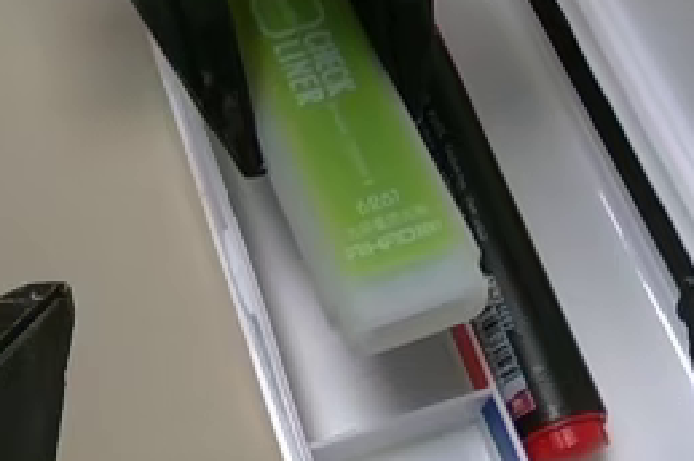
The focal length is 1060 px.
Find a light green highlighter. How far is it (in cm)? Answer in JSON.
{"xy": [381, 234], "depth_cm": 16.1}
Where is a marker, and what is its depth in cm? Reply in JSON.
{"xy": [523, 333], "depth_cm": 19.4}
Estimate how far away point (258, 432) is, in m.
0.20
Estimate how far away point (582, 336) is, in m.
0.21
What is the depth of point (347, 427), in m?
0.20
